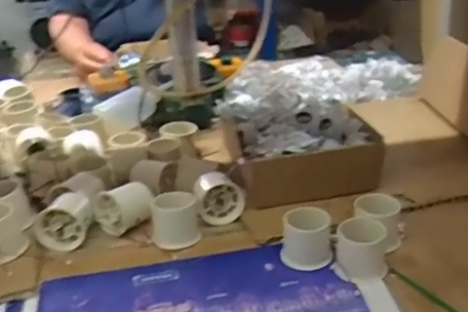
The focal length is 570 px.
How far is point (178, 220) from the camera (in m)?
0.657
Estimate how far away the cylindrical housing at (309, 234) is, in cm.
65.0
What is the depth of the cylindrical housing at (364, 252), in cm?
60.9
